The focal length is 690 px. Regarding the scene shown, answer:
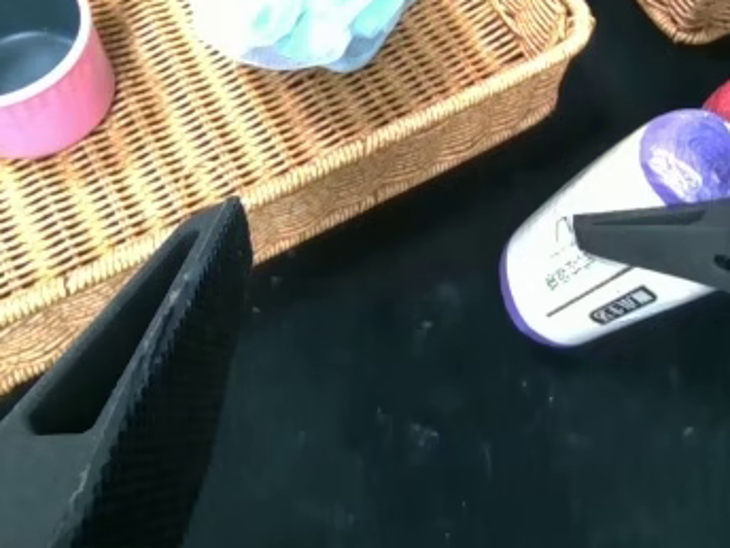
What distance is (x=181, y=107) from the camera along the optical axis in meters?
0.379

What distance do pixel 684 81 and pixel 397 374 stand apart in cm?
24.9

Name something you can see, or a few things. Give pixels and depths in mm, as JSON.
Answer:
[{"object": "grey-labelled roll", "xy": [584, 296], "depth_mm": 268}]

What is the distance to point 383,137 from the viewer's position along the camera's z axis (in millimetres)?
302

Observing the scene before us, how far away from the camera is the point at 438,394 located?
331 millimetres

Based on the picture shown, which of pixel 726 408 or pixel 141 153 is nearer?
pixel 726 408

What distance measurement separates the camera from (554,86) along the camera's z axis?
35.7 centimetres

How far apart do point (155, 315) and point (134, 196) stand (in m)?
0.281

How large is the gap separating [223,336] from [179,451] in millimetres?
22

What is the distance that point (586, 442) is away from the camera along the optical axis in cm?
32.3

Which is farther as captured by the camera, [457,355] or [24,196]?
[24,196]

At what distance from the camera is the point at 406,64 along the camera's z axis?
0.388m

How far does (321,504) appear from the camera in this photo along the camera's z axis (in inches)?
12.41

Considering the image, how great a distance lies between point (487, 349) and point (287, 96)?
17.4cm

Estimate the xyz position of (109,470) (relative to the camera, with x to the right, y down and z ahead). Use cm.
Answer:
(-2.7, 2.1, 7.7)

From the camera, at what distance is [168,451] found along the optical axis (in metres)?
0.092

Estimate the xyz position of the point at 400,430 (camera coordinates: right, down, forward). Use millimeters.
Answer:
(18, 73, 326)

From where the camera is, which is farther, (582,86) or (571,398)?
(582,86)
